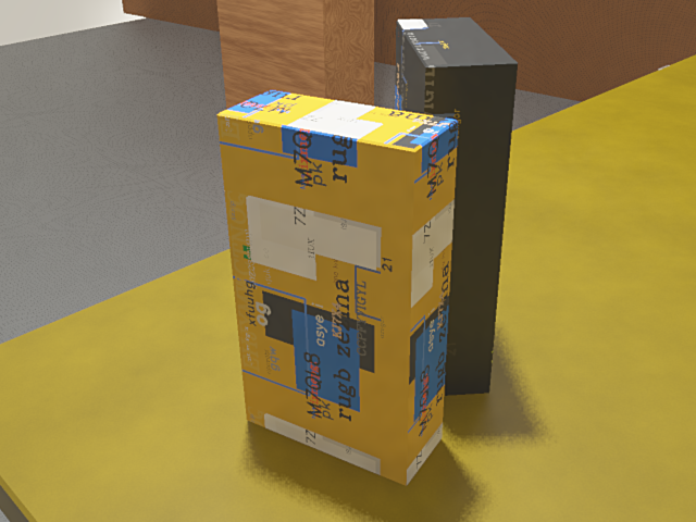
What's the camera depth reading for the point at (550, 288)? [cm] About 50.7 cm.
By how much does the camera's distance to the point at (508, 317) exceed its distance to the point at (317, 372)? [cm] About 12.3 cm.
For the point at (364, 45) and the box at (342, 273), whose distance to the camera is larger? The point at (364, 45).
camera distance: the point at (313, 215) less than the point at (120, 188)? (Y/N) Y.
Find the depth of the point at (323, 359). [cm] About 35.0 cm.
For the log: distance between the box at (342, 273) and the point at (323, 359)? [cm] About 4.7 cm.
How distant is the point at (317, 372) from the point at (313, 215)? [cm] About 7.7 cm.
